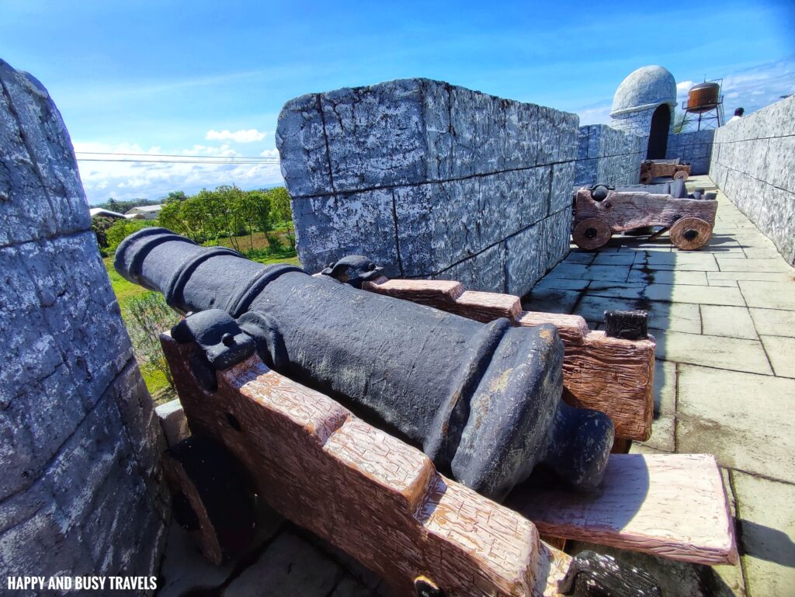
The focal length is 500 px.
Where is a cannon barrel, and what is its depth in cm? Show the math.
Pixel: (393, 363)
Edges: (123, 244), (607, 455)
Apparent size = √((607 − 123)² + (455 − 244)²) = 528 px
Actual size ≈ 148.0 cm
Distance from the camera = focal length × actual size ÷ apparent size = 500 × 148.0 ÷ 528 = 140.2 cm
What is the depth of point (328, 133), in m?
2.212
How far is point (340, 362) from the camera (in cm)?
147.5
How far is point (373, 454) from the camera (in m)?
1.199
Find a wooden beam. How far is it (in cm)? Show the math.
Pixel: (584, 352)
Edges: (365, 282), (654, 401)
Apparent size = √((654 − 365)² + (401 − 282)²) = 313 px
Actual size ≈ 101.3 cm
Distance from the camera = focal length × actual size ÷ apparent size = 500 × 101.3 ÷ 313 = 161.8 cm
